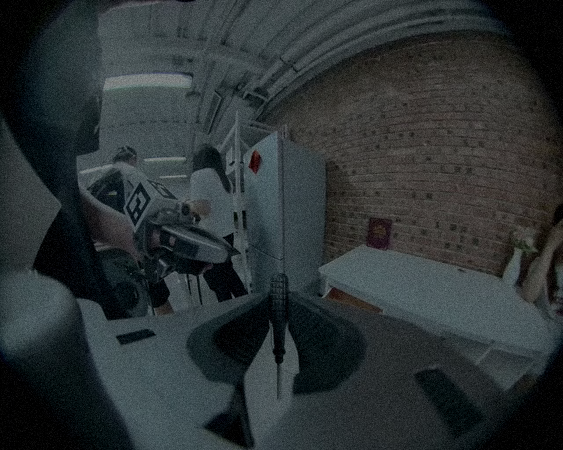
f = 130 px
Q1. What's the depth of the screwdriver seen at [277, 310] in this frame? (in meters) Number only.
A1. 0.104

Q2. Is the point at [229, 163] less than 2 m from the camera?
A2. yes

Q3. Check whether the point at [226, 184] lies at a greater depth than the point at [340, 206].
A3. no

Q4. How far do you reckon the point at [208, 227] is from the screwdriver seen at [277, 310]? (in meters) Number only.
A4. 0.872

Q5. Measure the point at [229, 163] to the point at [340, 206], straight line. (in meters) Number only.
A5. 1.153

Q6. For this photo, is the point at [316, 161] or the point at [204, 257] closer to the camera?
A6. point at [204, 257]

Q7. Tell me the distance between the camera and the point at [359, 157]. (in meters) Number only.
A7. 0.887

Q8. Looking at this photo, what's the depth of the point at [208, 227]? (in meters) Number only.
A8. 0.832

